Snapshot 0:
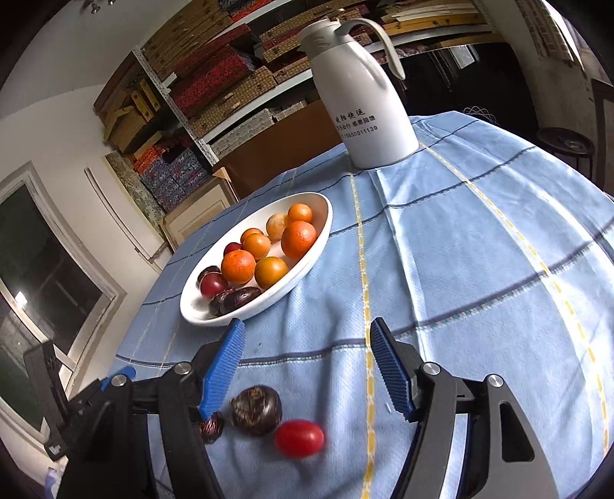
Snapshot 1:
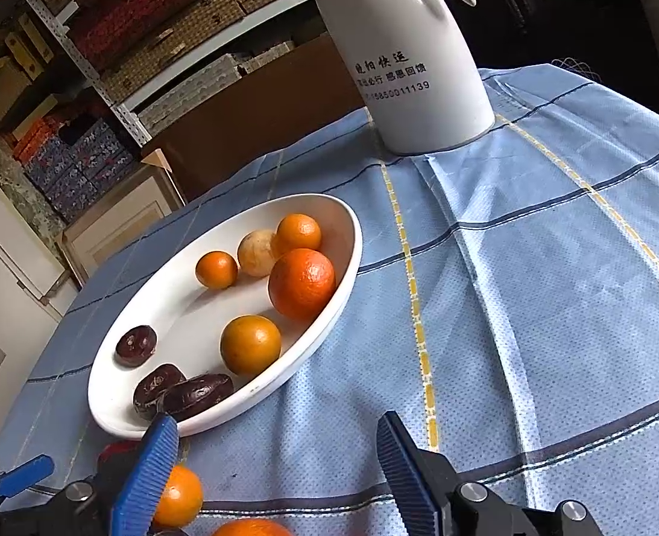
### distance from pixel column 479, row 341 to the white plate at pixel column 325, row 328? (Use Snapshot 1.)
About 82 mm

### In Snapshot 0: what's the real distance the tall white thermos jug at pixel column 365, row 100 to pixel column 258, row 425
About 436 mm

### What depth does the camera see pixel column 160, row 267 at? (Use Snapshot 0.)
About 1402 mm

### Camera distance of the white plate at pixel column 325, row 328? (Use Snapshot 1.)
About 193 mm

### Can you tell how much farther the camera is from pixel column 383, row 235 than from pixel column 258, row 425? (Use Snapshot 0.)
About 110 mm

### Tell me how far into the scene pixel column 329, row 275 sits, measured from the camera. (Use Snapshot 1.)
About 223 mm

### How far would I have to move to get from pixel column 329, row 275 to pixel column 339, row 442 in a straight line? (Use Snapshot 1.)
About 97 mm

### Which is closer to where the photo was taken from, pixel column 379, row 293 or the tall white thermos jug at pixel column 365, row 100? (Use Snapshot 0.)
Pixel column 379, row 293

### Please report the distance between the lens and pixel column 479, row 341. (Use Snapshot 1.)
About 180 mm

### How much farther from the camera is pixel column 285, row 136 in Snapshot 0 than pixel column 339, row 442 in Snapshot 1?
931 mm

